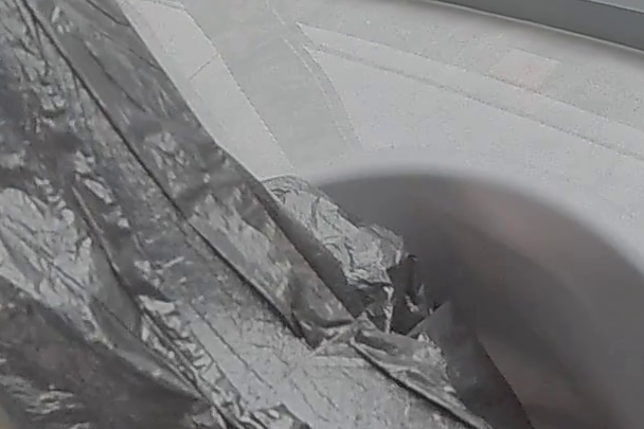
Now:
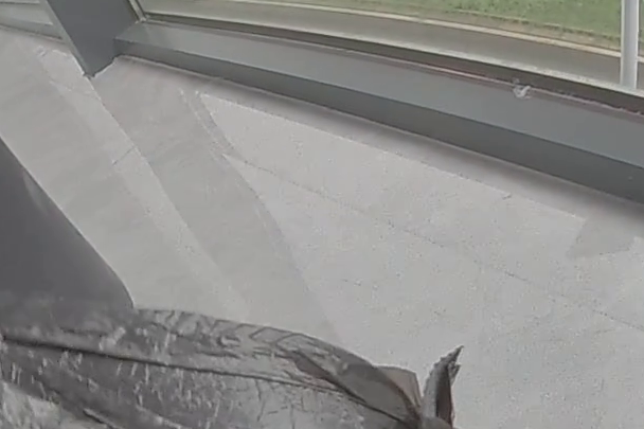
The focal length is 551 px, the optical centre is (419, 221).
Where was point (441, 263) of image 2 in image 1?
[551, 141]
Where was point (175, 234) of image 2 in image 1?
[271, 125]
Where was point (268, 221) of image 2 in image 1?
[368, 108]
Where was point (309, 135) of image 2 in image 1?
[407, 26]
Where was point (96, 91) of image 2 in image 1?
[182, 2]
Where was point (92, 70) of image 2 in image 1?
out of view
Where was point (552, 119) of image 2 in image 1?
out of view
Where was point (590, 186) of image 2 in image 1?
out of view
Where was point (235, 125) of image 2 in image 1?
[329, 22]
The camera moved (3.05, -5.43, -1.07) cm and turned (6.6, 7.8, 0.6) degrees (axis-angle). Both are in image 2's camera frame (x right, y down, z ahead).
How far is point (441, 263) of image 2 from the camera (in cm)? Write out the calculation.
Same point in image 1: (551, 141)
Lens distortion: small
With the camera's turn undone = (551, 141) rotated by (-6.6, -7.8, -0.6) degrees = (472, 205)
Disparity in y = 205 - 263 = -58 px
Pixels from centre = 205 - 221 = -16 px
Depth = (focal length * move down - pixels from centre * move ahead) / disparity = (551 * (-5.43) - (-16) * (-1.07)) / (-58) = (-2991.93 - 17.12) / (-58) = -3009.05 / (-58) = 51.9 cm
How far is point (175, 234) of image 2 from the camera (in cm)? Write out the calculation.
Same point in image 1: (271, 125)
Lens distortion: too large to triangulate
Depth ≈ 62.0 cm
